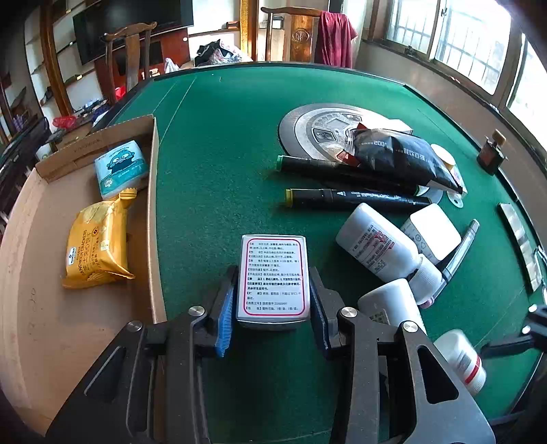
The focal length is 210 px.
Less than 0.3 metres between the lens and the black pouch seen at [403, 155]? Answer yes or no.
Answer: Yes
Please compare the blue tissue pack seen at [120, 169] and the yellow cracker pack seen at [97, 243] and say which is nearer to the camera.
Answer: The yellow cracker pack
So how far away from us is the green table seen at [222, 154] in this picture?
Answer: 0.207 metres
